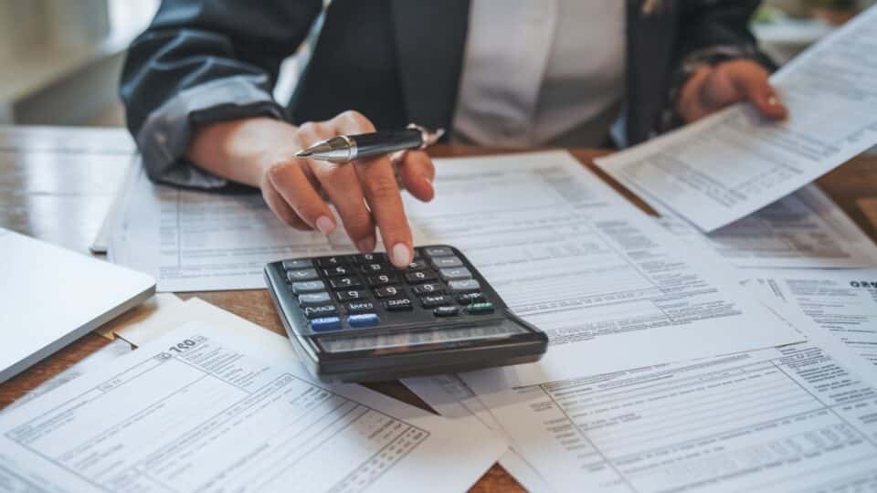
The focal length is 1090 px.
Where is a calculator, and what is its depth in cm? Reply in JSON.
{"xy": [396, 316], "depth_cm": 61.8}
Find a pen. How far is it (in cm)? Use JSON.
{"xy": [370, 145], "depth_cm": 71.2}
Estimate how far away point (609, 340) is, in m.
0.648
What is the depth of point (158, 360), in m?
0.603
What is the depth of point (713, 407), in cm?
59.5
